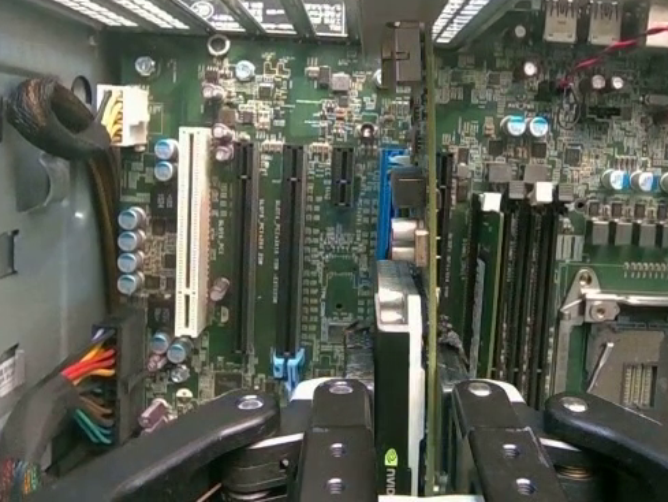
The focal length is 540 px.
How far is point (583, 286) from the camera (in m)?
0.236
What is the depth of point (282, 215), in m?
0.227
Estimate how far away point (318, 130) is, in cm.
22.9
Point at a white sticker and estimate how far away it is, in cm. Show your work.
Location: (11, 364)
Opposite edges: (11, 348), (11, 391)
Span in the image = 391 - 348 = 43 px
Physical span ~ 1.5 cm
Depth = focal length * physical span / span in the image = 540 * 1.5 / 43 = 18.8 cm
